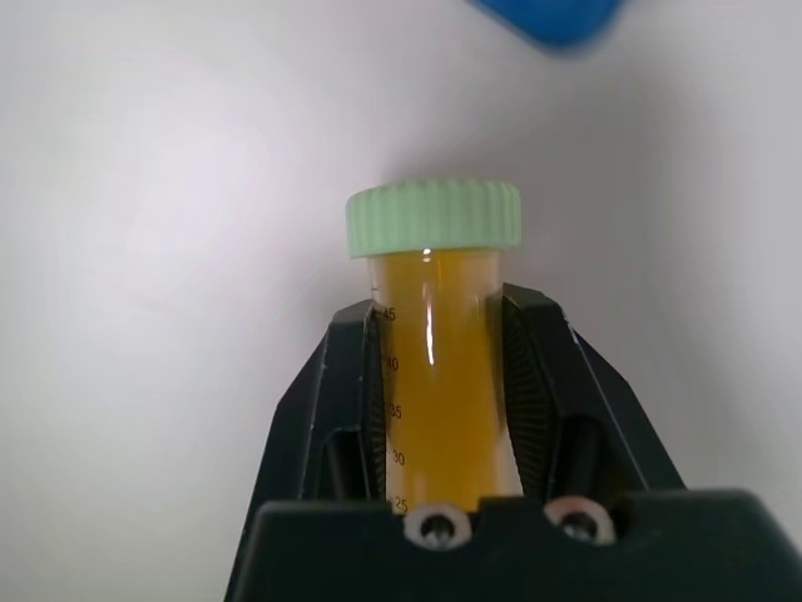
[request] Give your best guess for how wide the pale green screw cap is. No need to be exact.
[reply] ~12 millimeters
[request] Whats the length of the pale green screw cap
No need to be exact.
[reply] ~33 millimeters
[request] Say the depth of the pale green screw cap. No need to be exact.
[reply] ~82 millimeters
